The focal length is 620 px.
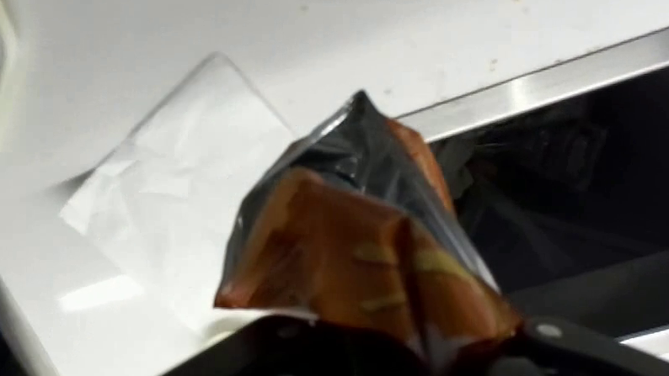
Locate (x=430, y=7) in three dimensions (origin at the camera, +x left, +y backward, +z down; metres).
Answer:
(-0.043, -0.302, -0.084)

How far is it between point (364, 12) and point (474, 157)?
43.6 cm

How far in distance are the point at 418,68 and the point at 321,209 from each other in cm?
19.9

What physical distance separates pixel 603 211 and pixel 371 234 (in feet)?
1.934

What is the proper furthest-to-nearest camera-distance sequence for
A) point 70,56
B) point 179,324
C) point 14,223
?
point 179,324, point 14,223, point 70,56

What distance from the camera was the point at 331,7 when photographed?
11.76 inches

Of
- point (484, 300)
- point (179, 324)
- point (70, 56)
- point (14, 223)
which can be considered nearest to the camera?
point (484, 300)

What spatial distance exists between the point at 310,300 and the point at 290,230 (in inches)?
0.62

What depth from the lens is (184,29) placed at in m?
0.296

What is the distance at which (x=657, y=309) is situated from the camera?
0.385m

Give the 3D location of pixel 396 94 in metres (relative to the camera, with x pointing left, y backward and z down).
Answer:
(-0.030, -0.315, -0.046)

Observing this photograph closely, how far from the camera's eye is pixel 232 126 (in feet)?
1.024

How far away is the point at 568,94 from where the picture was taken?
320 millimetres

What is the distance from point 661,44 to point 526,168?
1.335 feet

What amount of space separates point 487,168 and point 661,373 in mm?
617

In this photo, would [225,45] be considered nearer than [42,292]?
Yes

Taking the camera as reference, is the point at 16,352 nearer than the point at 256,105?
No

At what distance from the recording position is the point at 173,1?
11.49 inches

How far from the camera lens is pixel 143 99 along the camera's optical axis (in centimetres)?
30.6

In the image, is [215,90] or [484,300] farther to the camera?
[215,90]

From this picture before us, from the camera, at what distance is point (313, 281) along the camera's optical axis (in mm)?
122

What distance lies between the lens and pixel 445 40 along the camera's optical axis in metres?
0.308

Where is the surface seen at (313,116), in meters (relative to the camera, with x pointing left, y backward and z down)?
(0.012, -0.316, -0.036)
